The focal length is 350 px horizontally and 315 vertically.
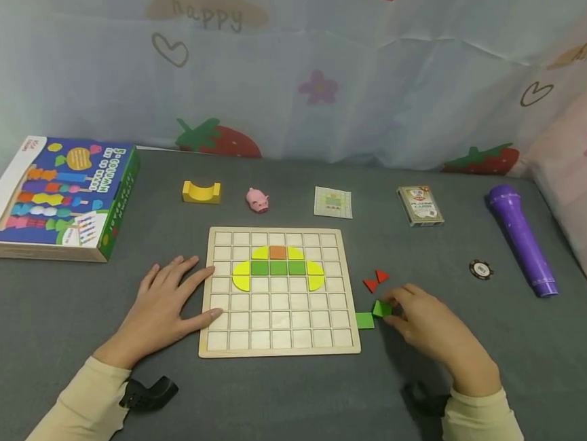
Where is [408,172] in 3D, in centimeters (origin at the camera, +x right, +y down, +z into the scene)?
(24.5, -11.3, 74.5)

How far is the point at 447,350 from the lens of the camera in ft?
1.338

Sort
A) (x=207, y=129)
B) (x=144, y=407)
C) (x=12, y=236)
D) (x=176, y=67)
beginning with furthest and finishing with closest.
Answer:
(x=207, y=129), (x=176, y=67), (x=12, y=236), (x=144, y=407)

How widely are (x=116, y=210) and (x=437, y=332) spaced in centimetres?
49.0

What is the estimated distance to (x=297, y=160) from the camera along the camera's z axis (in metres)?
0.726

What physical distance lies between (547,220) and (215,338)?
25.86 inches

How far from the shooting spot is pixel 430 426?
43.2 cm

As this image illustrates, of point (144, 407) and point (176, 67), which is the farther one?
point (176, 67)

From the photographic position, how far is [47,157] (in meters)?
0.548

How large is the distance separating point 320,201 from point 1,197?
0.495 metres

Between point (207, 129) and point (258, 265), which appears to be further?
point (207, 129)

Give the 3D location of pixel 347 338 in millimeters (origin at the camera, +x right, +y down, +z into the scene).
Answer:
(77, 187, 500)

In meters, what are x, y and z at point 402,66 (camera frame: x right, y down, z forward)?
(0.175, -0.275, 0.562)

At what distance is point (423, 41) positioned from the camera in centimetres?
52.6

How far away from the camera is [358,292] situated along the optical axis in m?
0.546

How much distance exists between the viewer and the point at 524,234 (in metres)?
0.623

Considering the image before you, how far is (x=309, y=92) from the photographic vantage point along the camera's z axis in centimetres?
58.4

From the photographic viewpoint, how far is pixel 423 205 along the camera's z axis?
64.9 cm

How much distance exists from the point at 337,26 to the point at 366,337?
0.490 meters

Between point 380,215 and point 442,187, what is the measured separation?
17.5 cm

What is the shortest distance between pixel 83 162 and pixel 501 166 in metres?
0.811

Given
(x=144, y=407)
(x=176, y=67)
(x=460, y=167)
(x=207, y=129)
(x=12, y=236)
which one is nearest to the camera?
(x=144, y=407)
